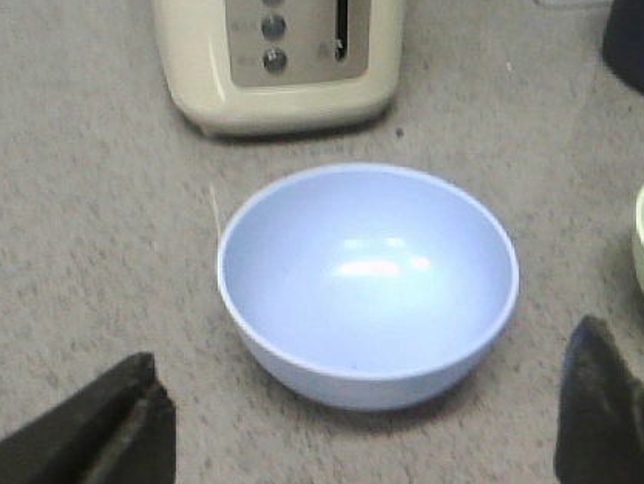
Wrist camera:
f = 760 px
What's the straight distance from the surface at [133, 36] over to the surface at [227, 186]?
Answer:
0.203 meters
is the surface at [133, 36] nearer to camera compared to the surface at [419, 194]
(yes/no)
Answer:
no
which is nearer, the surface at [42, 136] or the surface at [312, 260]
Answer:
the surface at [312, 260]
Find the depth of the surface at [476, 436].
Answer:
0.333 meters
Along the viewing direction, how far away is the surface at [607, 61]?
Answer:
0.572 meters
